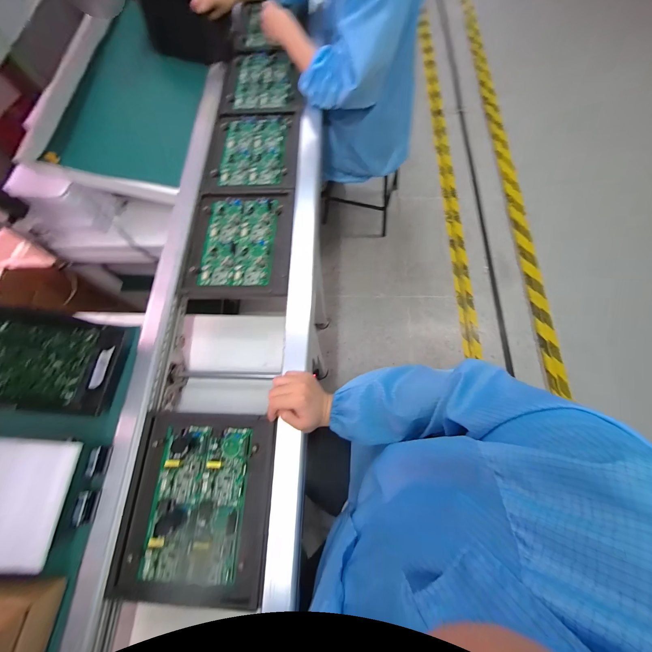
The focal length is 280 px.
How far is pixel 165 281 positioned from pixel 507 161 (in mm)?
1923

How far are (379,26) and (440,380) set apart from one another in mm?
763

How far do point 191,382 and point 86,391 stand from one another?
0.624 ft

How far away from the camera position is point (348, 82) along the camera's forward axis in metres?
0.669

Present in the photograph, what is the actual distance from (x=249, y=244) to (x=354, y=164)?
0.673 meters

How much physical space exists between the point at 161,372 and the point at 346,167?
967mm

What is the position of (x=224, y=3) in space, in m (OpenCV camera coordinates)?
(-0.279, -0.888, 0.778)

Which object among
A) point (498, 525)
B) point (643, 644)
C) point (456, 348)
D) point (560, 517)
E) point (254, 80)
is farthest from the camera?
point (456, 348)

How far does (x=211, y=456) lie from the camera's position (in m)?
0.472

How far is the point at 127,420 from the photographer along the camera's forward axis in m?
0.495

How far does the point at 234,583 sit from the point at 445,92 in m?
2.562

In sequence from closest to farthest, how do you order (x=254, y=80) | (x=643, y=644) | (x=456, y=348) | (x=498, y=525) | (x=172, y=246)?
(x=643, y=644) → (x=498, y=525) → (x=172, y=246) → (x=254, y=80) → (x=456, y=348)

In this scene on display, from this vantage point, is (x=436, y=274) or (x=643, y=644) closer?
(x=643, y=644)

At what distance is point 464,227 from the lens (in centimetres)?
147.3

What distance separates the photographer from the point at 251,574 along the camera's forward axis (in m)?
0.415

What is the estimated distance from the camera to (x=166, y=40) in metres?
0.779

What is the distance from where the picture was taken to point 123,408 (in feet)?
1.646

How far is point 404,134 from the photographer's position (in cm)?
105.3

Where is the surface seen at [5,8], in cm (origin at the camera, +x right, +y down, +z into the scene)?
(-50.6, -50.2, 44.6)

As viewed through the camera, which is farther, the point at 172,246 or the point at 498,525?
the point at 172,246

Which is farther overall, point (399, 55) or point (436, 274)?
point (436, 274)

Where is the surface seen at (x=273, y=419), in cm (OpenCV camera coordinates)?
(-8.7, 15.5, 46.6)

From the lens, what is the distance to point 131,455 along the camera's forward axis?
18.71 inches
